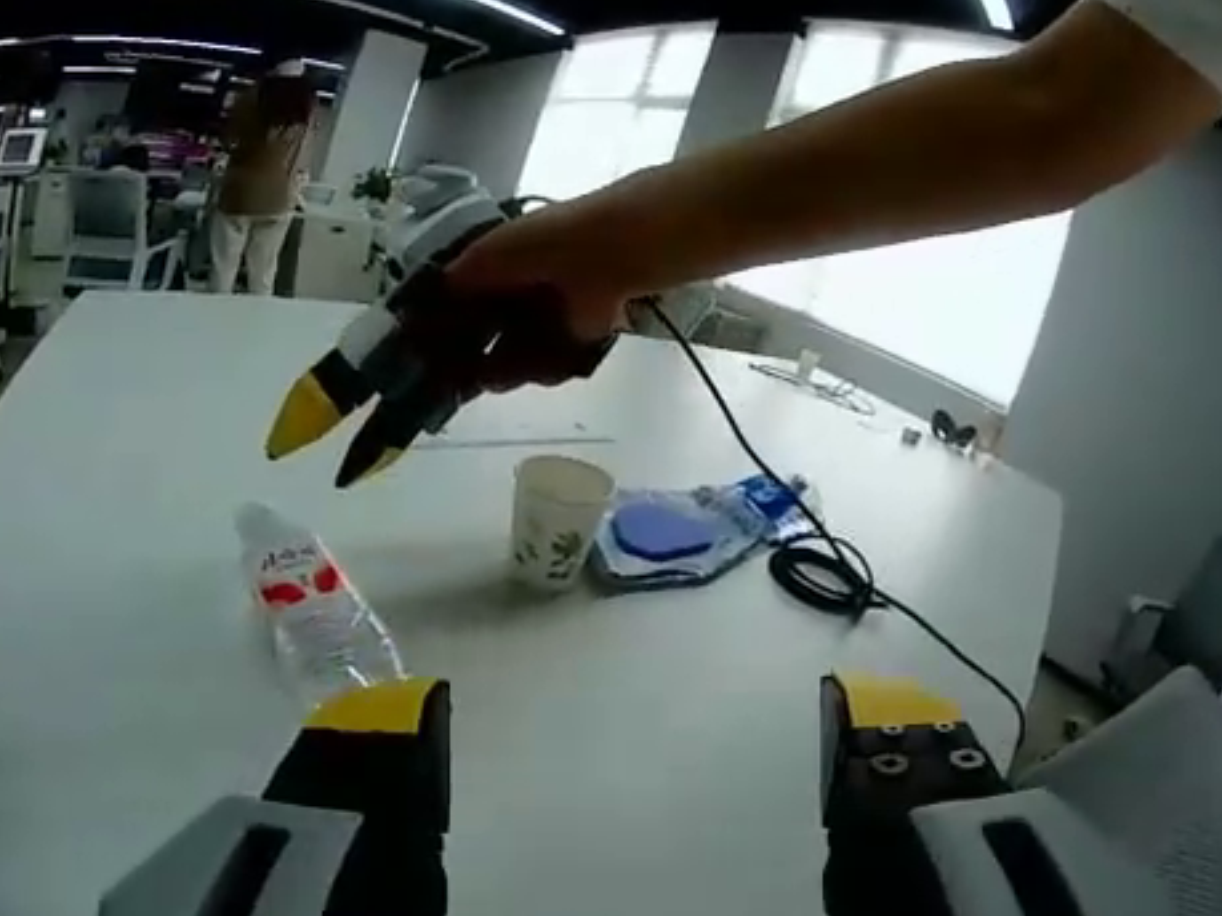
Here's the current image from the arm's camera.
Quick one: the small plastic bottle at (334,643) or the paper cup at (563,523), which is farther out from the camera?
The paper cup
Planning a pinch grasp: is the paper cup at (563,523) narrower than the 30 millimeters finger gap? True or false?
False
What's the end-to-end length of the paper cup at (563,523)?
9.5 centimeters
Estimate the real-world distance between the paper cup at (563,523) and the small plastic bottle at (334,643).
17.6 centimeters
